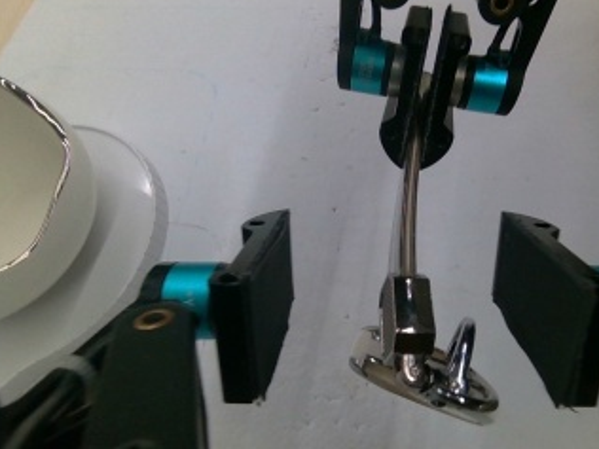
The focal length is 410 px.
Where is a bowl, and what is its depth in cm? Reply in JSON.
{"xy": [23, 179], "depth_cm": 24.7}
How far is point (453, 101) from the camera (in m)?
0.114
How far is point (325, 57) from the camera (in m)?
0.321
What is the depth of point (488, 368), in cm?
22.1
